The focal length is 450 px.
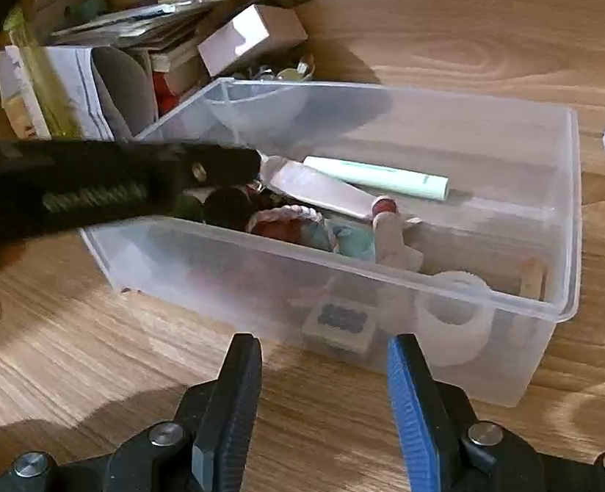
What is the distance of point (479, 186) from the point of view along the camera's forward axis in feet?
0.945

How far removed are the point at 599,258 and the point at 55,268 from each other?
386 mm

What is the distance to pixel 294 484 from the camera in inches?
6.85

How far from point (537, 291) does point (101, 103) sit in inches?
13.88

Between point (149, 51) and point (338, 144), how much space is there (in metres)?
0.199

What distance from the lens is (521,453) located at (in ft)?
0.234

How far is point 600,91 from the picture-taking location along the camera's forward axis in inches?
11.94

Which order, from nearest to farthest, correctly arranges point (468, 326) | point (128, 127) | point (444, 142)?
1. point (468, 326)
2. point (444, 142)
3. point (128, 127)

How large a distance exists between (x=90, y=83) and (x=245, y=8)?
0.147 m

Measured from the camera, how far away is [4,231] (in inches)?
3.67

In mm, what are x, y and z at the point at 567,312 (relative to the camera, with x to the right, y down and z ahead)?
(84, 22, 126)

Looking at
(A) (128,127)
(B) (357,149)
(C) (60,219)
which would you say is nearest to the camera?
(C) (60,219)

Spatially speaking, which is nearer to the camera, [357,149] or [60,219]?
[60,219]

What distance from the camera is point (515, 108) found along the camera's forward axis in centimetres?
24.1

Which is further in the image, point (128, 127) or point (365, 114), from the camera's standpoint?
point (128, 127)

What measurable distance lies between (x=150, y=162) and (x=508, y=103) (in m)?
0.212

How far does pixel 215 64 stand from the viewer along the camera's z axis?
377 mm

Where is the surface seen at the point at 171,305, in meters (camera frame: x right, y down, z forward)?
(-0.081, 0.036, 0.270)

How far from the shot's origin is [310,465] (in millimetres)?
180

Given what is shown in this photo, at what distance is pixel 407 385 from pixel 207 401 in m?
0.046

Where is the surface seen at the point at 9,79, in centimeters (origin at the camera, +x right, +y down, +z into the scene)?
(-32.8, -18.2, 40.5)

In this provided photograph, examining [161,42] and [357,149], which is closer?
[357,149]

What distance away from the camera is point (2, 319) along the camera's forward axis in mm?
288
